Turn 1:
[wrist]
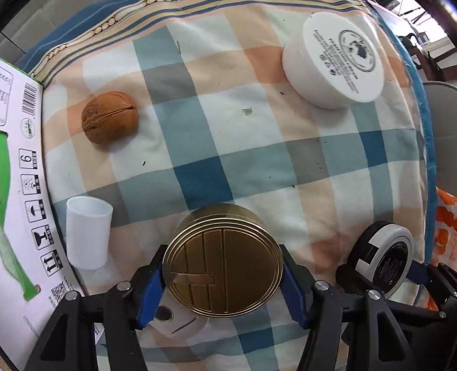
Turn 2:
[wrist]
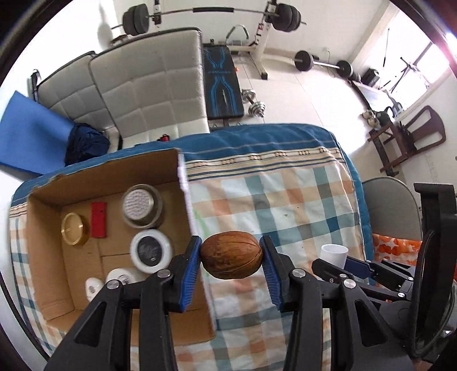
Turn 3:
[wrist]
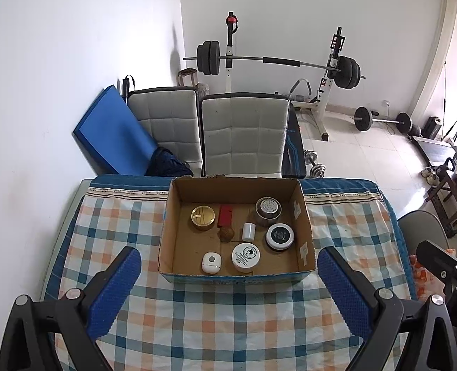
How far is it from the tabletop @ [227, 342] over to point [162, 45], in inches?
70.6
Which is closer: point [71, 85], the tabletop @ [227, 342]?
tabletop @ [227, 342]
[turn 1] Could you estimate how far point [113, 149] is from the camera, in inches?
4.4
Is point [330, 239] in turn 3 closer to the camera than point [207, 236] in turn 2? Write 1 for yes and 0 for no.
0
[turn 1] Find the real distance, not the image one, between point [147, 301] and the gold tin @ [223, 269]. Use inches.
1.6
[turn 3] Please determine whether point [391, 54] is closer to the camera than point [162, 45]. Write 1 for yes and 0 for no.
0
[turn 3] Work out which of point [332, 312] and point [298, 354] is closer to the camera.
point [298, 354]
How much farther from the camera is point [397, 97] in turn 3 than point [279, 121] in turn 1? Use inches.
73.0
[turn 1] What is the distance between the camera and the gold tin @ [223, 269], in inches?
3.6
